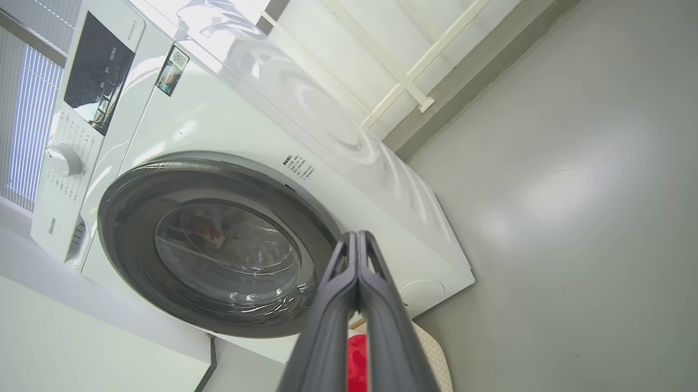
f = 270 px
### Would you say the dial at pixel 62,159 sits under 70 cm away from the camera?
Yes

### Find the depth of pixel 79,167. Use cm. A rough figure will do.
It's 46 cm away.

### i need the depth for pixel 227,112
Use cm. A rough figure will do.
That's 40 cm.

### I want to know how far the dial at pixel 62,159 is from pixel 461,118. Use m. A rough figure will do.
Somewhere around 1.27 m.

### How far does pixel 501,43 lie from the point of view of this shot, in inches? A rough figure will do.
Its depth is about 42 in.

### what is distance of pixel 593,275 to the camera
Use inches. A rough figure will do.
About 18 in from the camera.

